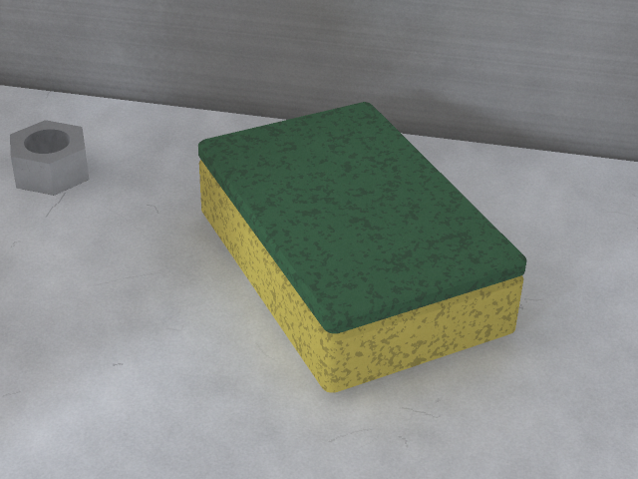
What's the range from the camera to point (130, 376)? Estimated at 329 mm.
Which is further into the scene, the nut at (49, 157) or the sponge at (358, 243)? The nut is the more distant one.
Distance between point (130, 376) and the nut at (49, 157) please Straight line: 103 mm.
Is point (231, 121) nearer to the point the photo was taken from than point (416, 202)? Nope
